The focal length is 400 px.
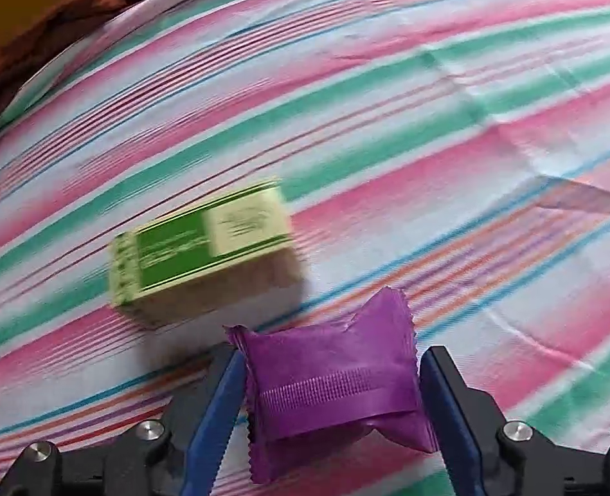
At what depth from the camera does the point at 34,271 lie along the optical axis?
180 millimetres

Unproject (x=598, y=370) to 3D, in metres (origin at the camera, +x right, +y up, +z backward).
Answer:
(0.113, -0.048, -0.116)

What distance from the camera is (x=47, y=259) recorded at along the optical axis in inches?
7.14

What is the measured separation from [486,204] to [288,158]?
9.1 cm

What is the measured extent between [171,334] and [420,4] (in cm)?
24.1

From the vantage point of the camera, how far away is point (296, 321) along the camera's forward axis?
0.488 feet

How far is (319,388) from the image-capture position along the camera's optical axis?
10.4 cm

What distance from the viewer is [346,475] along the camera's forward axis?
122mm

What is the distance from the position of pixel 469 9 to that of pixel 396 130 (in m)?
0.12

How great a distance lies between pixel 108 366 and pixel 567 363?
18.8 centimetres

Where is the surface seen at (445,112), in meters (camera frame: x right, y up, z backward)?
(0.068, 0.066, -0.176)

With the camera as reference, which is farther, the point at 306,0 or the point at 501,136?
the point at 306,0

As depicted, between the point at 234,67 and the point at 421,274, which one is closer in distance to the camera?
the point at 421,274

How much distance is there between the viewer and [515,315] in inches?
5.25

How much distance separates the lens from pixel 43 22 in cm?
22.2

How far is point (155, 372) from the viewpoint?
0.488ft
